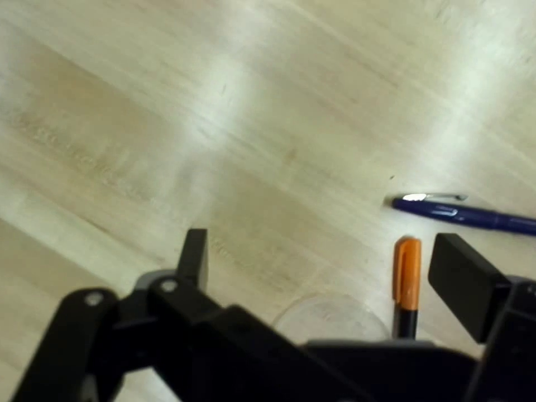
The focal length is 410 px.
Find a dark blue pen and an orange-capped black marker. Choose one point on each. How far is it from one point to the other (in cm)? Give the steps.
Dark blue pen: pixel (497, 220), depth ≈ 23.9 cm
Orange-capped black marker: pixel (408, 273), depth ≈ 25.1 cm
Difference in the image plane ≈ 5.8 cm
Depth difference = 25.1 - 23.9 = 1.2 cm
Total distance = sqrt(difference in the image plane^2 + depth difference^2) = sqrt(5.8^2 + 1.2^2) = 5.9 cm
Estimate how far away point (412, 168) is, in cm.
24.6
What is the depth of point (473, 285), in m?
0.13
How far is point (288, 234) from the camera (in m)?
0.25
